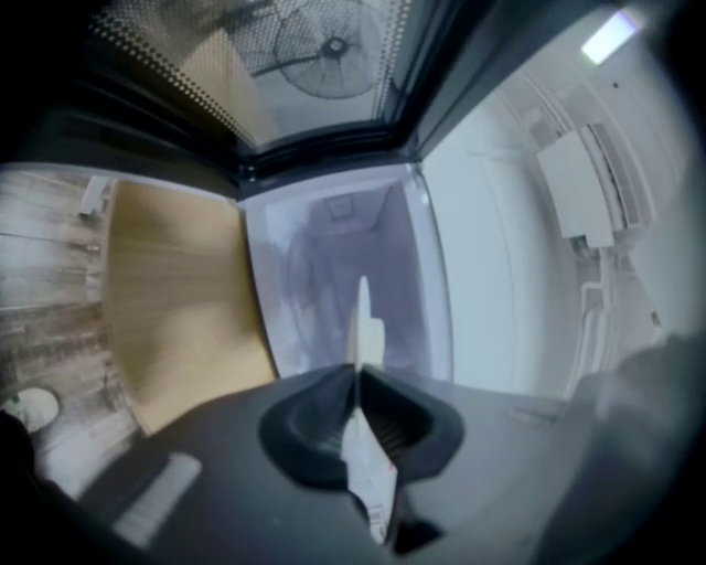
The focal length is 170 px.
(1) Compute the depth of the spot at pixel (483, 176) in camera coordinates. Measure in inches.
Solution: 39.9in
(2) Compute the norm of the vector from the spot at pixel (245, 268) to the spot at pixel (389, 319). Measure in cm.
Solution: 36.4cm
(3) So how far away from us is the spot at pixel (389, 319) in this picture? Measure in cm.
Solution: 43.9cm
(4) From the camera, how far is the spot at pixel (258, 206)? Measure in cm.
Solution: 18.1cm
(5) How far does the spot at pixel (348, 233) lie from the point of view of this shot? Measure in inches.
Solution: 17.0in
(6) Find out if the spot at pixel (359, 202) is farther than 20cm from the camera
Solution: yep
